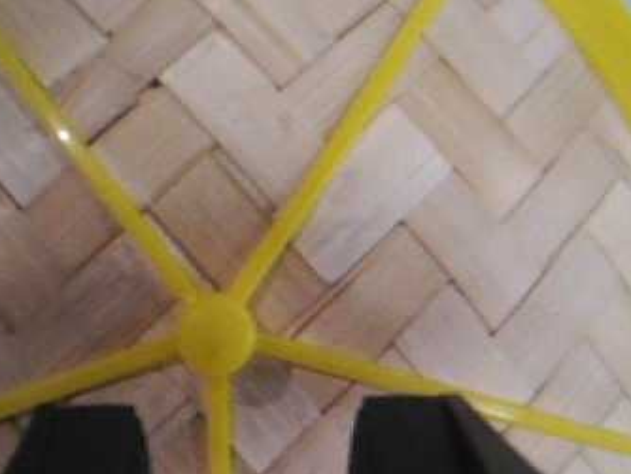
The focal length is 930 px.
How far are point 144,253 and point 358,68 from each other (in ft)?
0.179

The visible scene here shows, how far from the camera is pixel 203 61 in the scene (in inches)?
6.86

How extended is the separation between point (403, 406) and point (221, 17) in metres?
0.094

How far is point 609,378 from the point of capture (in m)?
0.190

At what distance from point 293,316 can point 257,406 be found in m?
0.018

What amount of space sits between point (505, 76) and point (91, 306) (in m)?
0.093

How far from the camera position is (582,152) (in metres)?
0.193

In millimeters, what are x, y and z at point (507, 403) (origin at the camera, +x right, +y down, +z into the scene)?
(36, 31, 180)

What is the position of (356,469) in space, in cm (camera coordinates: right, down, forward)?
(0.5, 2.7, 11.2)

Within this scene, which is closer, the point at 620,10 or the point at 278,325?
the point at 278,325

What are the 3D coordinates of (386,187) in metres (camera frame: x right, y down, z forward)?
(0.013, -0.009, 0.176)

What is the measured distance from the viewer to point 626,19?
0.200 m

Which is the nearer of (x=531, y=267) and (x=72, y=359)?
(x=72, y=359)

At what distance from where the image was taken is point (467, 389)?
17.7 cm

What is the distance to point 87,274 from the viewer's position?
6.53 inches

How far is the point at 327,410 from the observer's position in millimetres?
171

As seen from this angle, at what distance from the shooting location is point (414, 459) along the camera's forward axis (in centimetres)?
10.3

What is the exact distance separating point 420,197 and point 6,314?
0.262 ft

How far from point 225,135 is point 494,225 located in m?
0.055

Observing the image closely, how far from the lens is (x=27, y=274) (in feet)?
0.545

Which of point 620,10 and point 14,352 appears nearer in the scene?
point 14,352
